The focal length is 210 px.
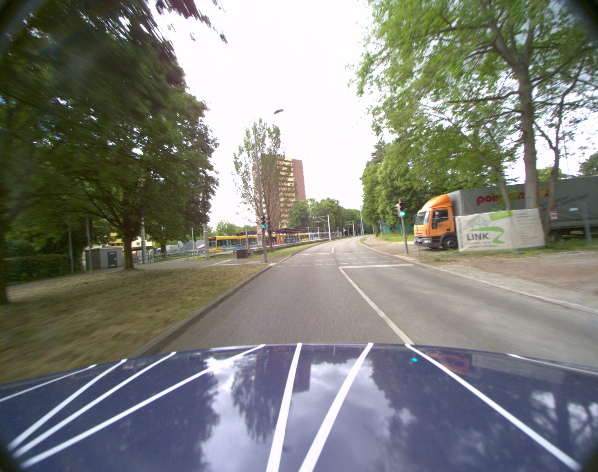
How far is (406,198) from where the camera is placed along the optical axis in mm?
29028

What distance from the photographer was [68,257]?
1480cm

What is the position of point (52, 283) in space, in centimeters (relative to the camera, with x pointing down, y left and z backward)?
(243, 1339, -1134)

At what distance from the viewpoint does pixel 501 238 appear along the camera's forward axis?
8.93 meters

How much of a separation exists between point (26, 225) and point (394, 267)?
15524 millimetres

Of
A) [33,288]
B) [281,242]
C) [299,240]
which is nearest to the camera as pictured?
[33,288]

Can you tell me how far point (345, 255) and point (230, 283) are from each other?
10.2 m

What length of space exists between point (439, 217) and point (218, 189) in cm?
1404

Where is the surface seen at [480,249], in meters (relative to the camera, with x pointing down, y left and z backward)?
(0.49, -7.96, -9.27)

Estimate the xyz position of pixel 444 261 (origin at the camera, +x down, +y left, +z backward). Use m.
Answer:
(1.03, -6.58, -9.57)

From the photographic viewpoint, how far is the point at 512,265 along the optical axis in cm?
709

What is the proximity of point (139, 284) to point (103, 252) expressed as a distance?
25062mm

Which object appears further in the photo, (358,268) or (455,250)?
(455,250)

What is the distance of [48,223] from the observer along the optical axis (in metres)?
9.65

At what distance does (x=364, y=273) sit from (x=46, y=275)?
18.7m

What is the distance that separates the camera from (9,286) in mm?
10875

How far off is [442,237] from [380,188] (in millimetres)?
20453

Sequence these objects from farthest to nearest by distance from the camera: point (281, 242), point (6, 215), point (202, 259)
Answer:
point (281, 242) → point (202, 259) → point (6, 215)

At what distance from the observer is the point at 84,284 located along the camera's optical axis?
8.87 metres

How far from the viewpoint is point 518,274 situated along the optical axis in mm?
6180

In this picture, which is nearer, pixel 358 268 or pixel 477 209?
pixel 358 268

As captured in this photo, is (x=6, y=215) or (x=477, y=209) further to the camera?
(x=477, y=209)

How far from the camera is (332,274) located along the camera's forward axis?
8664 mm
